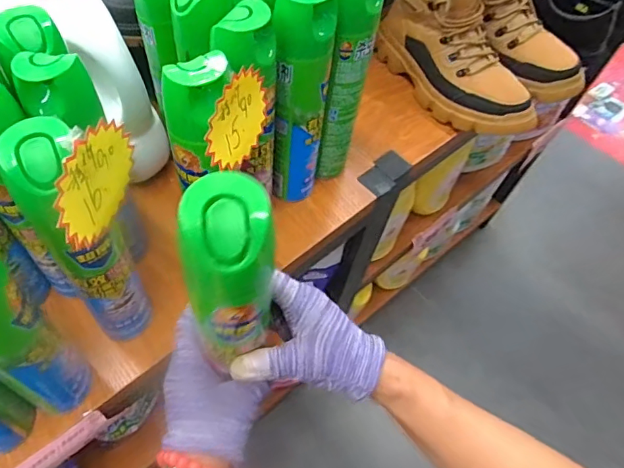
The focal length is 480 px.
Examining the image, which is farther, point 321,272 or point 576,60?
point 321,272

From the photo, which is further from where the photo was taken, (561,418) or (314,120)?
(561,418)

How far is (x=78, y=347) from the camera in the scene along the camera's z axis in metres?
0.51

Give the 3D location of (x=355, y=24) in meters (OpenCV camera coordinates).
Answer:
(0.040, -0.201, 0.455)

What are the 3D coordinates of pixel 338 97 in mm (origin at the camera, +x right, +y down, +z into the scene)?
(27, -152, 531)

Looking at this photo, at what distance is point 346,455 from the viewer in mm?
1279

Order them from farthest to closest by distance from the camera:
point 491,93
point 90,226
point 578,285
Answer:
point 578,285
point 491,93
point 90,226

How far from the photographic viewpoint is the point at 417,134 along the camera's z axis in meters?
0.72

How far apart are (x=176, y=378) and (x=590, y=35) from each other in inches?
32.03

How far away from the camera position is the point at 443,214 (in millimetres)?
1103

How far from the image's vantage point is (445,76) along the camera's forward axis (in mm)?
709

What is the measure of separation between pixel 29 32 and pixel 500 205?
151.3cm

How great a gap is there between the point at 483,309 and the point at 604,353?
12.49 inches

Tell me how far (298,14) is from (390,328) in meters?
1.21

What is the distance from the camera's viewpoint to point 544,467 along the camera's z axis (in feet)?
1.26

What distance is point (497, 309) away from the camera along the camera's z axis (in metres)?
1.58

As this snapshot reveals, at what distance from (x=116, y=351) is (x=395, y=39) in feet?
1.97

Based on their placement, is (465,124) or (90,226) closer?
(90,226)

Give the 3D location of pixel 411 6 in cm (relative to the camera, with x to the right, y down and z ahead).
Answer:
(14.1, -33.0, 69.7)

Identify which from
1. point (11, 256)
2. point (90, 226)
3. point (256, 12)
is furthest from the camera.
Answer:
point (11, 256)

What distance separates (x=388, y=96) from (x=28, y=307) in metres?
0.59

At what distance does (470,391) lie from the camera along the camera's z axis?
4.873 feet

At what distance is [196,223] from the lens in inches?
10.08
